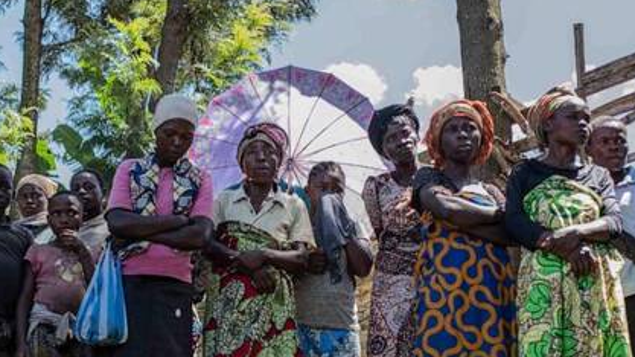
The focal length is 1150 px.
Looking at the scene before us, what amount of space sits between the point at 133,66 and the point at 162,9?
73.1 inches

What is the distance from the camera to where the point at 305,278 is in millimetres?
6346

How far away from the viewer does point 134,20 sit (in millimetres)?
21422

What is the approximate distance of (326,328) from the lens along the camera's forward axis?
20.7ft

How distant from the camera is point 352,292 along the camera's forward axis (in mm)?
6430

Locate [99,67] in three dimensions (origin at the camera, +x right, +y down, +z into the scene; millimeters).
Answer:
(-3940, -2000, 20739)

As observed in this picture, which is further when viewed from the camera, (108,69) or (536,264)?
(108,69)

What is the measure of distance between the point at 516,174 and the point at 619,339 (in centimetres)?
93

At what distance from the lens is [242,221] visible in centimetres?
623

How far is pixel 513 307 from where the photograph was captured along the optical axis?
18.6 feet

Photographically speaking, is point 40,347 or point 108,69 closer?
point 40,347

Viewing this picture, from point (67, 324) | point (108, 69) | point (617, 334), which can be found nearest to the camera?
point (617, 334)

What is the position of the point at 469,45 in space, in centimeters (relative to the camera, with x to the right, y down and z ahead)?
(116, -102, 902)

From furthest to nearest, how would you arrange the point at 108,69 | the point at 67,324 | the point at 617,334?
the point at 108,69 → the point at 67,324 → the point at 617,334

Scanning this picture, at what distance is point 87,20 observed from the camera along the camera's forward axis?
73.8 ft

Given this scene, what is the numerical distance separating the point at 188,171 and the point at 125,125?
13.9 m

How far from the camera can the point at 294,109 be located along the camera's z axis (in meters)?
7.27

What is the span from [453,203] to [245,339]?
4.30 feet

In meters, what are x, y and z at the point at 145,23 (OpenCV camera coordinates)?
(-3.13, -2.81, 20.93)

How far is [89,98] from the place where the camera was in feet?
68.4

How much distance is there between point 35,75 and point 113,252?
1504 cm

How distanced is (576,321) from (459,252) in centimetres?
65
